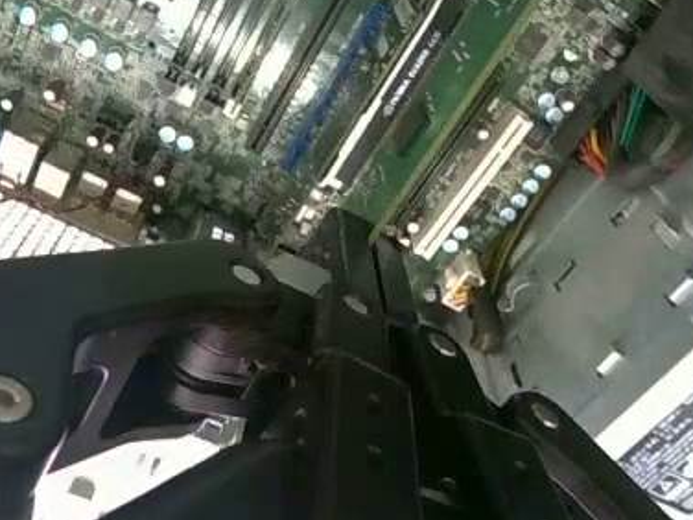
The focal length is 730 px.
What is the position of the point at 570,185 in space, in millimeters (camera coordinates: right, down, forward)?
(109, -36, 365)

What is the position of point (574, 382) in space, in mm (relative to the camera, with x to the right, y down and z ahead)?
(91, 49, 296)

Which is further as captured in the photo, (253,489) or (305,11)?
(305,11)

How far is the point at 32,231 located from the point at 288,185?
0.125 metres

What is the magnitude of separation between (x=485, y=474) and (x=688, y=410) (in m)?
0.201

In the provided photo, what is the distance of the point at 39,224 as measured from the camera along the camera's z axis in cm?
33.1

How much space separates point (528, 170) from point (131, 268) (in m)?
0.298

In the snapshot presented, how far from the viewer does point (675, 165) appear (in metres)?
0.298

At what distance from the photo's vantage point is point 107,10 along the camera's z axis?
0.326 meters

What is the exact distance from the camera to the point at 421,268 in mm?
401

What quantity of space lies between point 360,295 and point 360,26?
228 mm

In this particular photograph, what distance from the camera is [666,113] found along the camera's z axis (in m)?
0.302

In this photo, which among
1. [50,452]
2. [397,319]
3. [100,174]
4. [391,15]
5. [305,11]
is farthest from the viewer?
[100,174]

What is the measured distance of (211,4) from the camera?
32.6 centimetres

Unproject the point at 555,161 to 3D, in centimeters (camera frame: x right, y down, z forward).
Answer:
(10.3, -4.8, 36.9)

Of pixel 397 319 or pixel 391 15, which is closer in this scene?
pixel 397 319

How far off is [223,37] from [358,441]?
0.925ft

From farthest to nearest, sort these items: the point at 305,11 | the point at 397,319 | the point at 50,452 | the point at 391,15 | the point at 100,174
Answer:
the point at 100,174 → the point at 305,11 → the point at 391,15 → the point at 397,319 → the point at 50,452

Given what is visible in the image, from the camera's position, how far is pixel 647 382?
10.30 inches

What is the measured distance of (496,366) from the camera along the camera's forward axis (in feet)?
1.151

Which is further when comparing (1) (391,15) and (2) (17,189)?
(2) (17,189)

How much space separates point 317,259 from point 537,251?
230 millimetres

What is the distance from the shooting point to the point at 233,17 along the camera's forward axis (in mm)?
329
